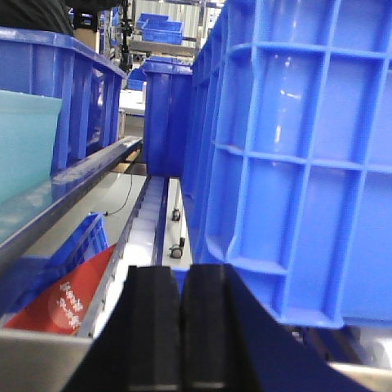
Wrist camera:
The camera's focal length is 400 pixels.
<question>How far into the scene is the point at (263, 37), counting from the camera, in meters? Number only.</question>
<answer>0.195</answer>
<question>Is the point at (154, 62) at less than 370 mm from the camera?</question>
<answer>Nope.</answer>
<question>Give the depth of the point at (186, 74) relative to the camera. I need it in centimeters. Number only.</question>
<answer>60.0</answer>
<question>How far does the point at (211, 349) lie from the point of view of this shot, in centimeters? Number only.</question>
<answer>8.0</answer>
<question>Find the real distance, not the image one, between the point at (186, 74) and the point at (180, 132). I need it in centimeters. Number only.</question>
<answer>8.9</answer>
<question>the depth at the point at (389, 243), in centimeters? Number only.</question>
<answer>22.1</answer>
